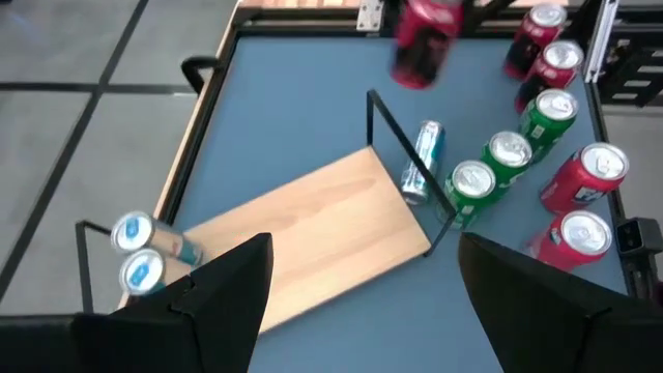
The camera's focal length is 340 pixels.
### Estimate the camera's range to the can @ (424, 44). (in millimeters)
Roughly 383 mm.

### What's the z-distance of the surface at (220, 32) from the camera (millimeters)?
That's 1918 mm.

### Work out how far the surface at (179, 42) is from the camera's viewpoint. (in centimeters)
About 192.4 cm.

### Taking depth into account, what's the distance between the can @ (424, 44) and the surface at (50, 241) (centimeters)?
182.1 cm or so.

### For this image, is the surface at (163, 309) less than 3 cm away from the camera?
No.

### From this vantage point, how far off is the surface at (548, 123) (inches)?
Estimated at 18.5 in.

